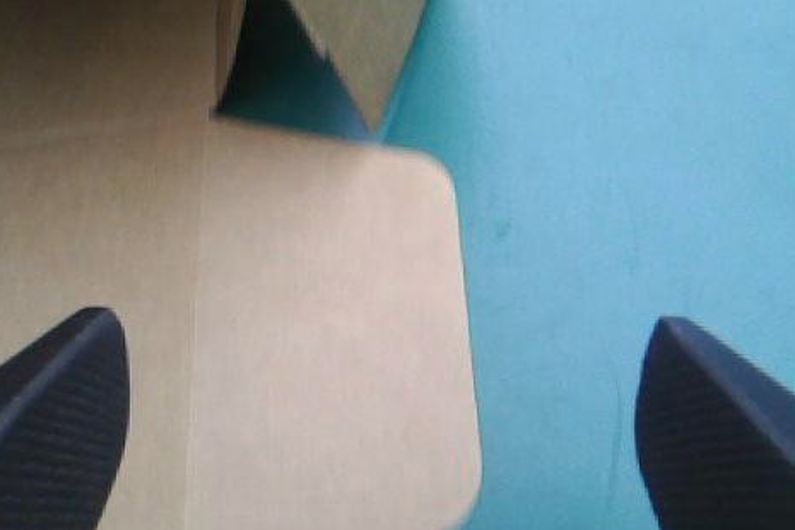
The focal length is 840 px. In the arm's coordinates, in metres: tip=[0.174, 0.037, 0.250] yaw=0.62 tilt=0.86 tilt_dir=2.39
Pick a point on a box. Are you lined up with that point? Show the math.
Box: pixel (286, 282)
Going straight down, the gripper lands at: (486, 490)
Error right in the image ≈ -0.069 m
Error up in the image ≈ 0.070 m
Image right, in the arm's axes = (cos(yaw), sin(yaw)) = (cos(0.62), sin(0.62)) = (0.814, 0.581)
Image up, in the arm's axes = (-sin(yaw), cos(yaw)) = (-0.581, 0.814)
Move = error right · image right + error up · image up = -0.069 · (0.814, 0.581) + 0.070 · (-0.581, 0.814) = (-0.097, 0.017) m
New position = tip + move = (0.174, 0.037) + (-0.097, 0.017) = (0.077, 0.054) m
Length of the move = √((-0.097)² + 0.017²) = 0.098 m
Lined up (within 0.02 m)? 0.098 ≥ 0.02, so no
